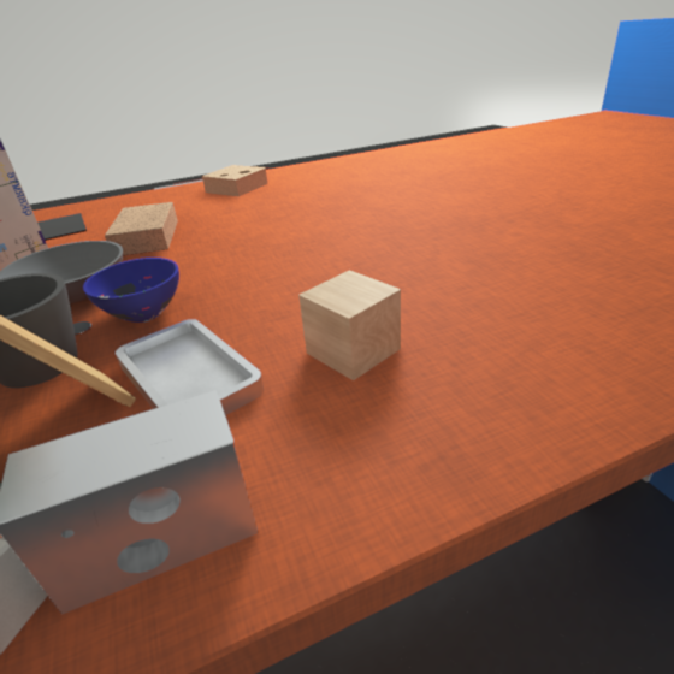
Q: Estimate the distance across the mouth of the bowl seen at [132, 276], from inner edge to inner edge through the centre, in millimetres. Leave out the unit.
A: 77
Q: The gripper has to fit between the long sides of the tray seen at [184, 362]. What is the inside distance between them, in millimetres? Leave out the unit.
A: 57
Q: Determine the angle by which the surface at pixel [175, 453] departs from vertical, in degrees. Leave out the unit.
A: 90
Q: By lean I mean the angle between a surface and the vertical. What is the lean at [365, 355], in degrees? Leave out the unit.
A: 0
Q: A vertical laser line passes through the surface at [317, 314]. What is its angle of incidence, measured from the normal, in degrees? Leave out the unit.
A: 90
